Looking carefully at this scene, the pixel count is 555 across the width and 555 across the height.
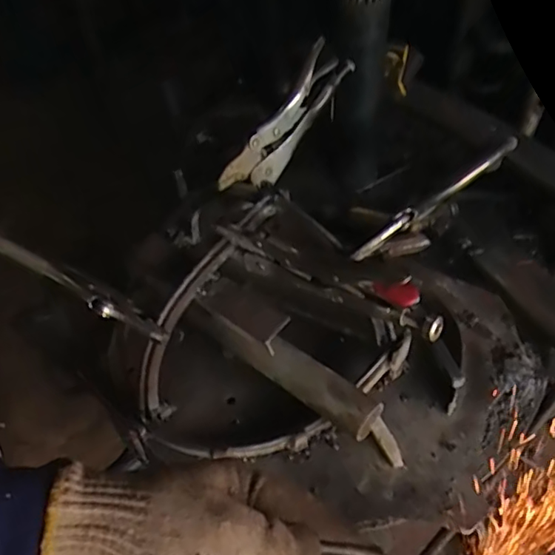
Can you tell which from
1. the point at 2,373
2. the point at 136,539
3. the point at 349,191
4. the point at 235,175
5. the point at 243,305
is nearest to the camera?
the point at 136,539

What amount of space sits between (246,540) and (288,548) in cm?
2.8

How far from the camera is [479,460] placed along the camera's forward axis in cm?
41.5

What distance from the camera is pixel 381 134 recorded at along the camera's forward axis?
690 mm

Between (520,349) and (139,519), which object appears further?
(520,349)

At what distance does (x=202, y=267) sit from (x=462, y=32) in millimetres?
452

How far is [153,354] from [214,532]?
16.6cm

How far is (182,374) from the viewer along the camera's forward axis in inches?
18.84

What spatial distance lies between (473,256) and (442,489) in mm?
238

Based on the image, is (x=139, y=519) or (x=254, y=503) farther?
(x=254, y=503)

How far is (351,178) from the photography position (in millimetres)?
625

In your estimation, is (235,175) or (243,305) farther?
(235,175)

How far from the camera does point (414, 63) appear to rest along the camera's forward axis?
596 mm

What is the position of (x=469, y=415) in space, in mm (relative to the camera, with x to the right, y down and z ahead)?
(152, 109, 435)

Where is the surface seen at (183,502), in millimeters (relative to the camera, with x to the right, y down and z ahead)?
(-46, 110, 271)

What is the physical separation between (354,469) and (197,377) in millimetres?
154

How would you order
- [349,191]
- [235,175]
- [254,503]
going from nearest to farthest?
1. [254,503]
2. [235,175]
3. [349,191]

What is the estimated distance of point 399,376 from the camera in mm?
461

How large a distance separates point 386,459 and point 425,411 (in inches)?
2.04

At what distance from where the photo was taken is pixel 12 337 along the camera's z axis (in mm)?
1427

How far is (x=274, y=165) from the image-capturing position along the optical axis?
47.9cm

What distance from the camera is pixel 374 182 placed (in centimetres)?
65.2

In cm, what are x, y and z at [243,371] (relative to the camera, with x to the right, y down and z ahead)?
(-3.0, 8.2, 48.2)
